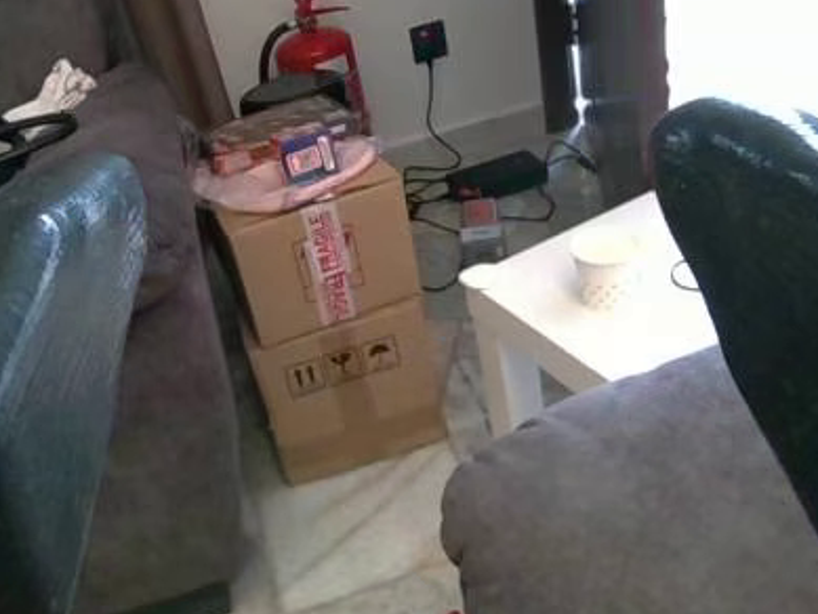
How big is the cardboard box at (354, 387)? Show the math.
Real size ≈ 23.8 cm
Edge pixels: (267, 410), (436, 366)
Size in pixels = sqrt((436 - 267)^2 + (410 - 366)^2) = 175 px
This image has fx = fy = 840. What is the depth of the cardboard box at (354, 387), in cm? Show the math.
Distance from the camera = focal length * real size / size in pixels = 840 * 23.8 / 175 = 114.2 cm
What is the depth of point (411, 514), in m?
1.098
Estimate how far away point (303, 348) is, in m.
1.103
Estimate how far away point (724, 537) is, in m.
0.351
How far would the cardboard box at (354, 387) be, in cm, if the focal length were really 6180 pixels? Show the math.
Distance from the camera = focal length * real size / size in pixels = 6180 * 23.8 / 175 = 840.5 cm
